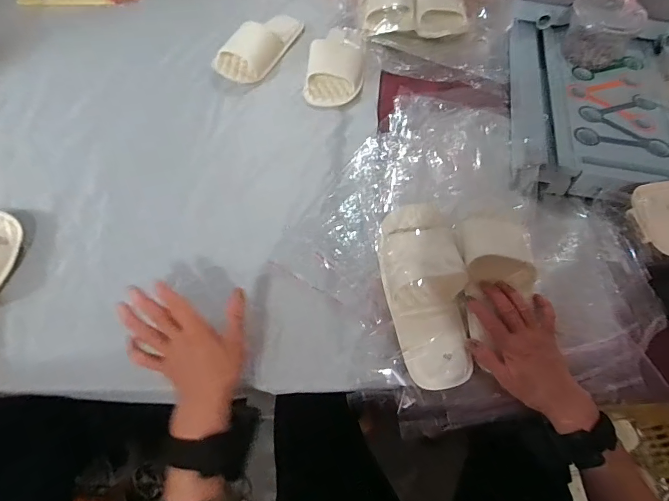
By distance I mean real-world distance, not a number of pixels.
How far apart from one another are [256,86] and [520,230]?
0.558 meters

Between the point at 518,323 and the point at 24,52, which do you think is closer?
the point at 518,323

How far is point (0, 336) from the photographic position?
0.525 metres

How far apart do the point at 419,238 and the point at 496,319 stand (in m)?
0.140

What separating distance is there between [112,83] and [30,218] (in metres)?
0.325

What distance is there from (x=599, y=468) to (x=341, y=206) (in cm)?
44.8

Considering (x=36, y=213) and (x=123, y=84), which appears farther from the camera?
(x=123, y=84)

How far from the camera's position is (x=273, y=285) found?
541 mm

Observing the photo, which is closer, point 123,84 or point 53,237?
point 53,237

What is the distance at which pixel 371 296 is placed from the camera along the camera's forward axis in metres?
0.509

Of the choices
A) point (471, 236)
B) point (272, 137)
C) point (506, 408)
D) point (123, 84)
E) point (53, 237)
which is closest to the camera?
point (506, 408)

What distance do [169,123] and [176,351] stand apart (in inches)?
18.33

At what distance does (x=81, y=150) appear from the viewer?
684mm

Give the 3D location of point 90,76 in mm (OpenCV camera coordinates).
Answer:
(-454, -328, 790)

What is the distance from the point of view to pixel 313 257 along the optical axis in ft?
1.828

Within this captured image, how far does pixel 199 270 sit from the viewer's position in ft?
1.812

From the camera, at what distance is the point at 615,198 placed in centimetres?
53.9

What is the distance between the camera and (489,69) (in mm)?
753

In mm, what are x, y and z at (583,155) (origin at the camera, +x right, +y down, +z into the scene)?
(384, -146, 568)

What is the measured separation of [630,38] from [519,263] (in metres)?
0.603

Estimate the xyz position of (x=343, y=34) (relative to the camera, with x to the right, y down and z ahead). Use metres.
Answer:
(0.023, -0.461, 0.838)

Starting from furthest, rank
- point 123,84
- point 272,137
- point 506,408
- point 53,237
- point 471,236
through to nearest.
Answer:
point 123,84, point 272,137, point 53,237, point 471,236, point 506,408

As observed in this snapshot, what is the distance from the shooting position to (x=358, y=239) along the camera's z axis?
0.551 m
